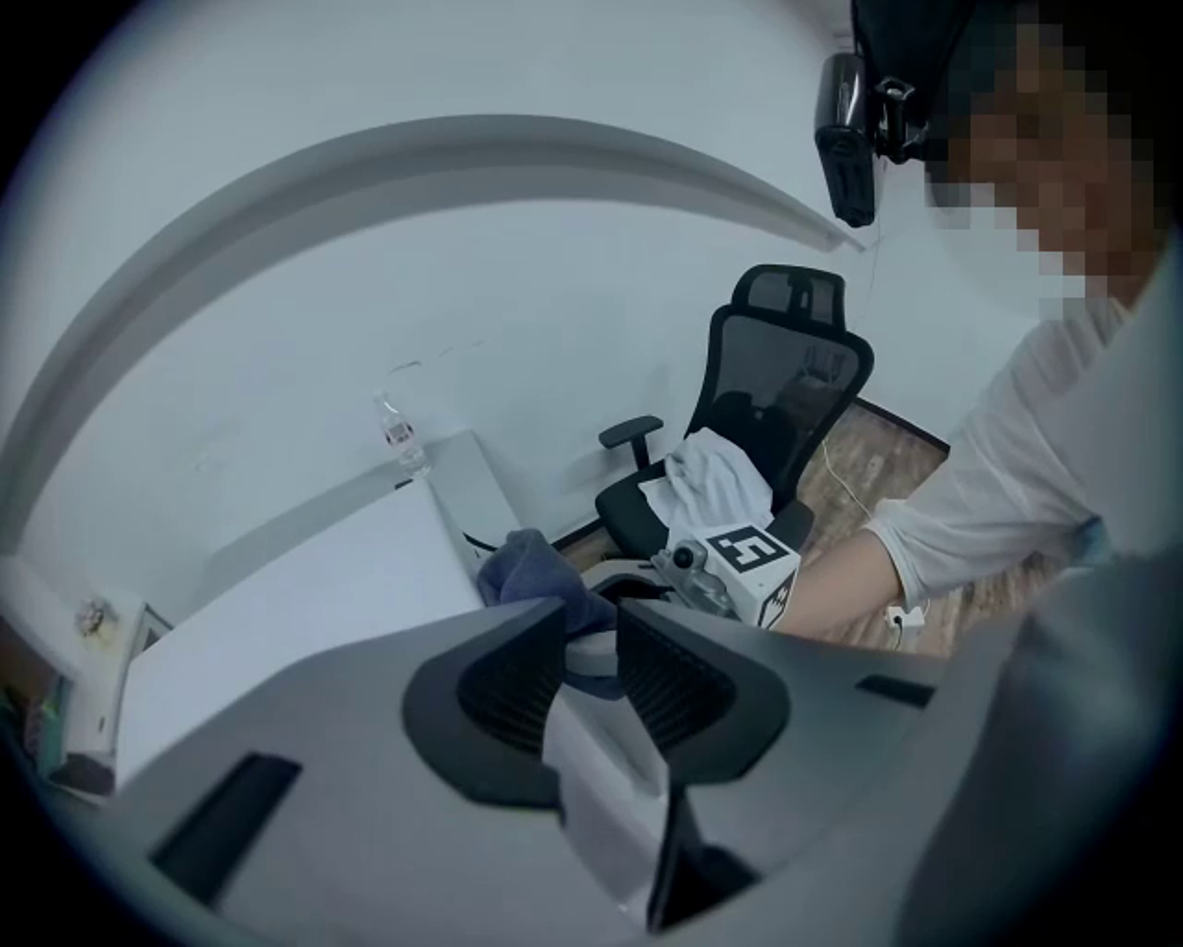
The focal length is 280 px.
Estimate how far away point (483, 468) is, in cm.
63.9
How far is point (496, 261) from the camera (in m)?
0.586
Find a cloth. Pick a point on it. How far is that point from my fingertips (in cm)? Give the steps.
Where the fingertips would meet: at (611, 599), depth ≈ 11.0 cm
Cloth: at (712, 485), depth ≈ 78.7 cm
Ahead = object depth − fingertip depth = 78.7 − 11.0 = 67.7 cm
Right of the fingertips ≈ 34.8 cm
Down from the fingertips ≈ -1.1 cm
Total distance = √(ahead² + right² + down²) = √(67.7² + 34.8² + (-1.1)²) = 76.1 cm
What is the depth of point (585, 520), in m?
1.259
